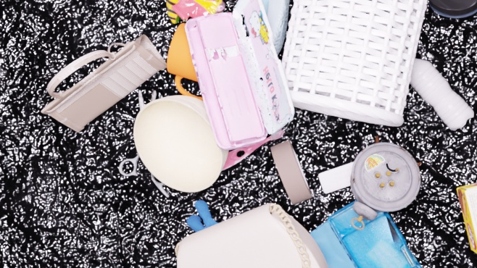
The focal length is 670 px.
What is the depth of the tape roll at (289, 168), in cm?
100.0
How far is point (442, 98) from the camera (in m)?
0.987
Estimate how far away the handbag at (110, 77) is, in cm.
95.0
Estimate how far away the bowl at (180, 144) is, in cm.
100.0
